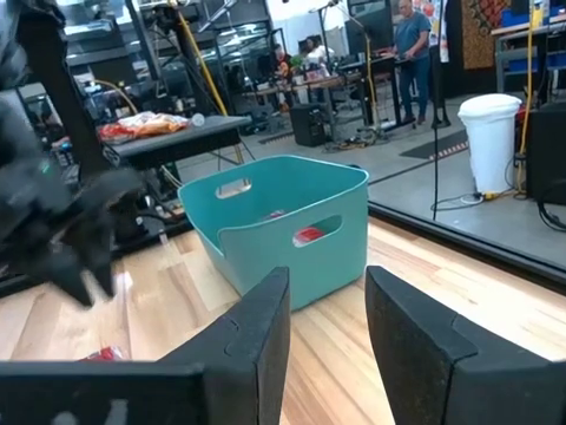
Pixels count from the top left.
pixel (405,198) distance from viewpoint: 9 feet.
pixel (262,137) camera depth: 18 feet.
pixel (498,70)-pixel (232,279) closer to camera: Pixel (232,279).
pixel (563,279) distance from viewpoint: 1 foot.
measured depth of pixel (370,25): 14 feet.
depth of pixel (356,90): 15 feet.
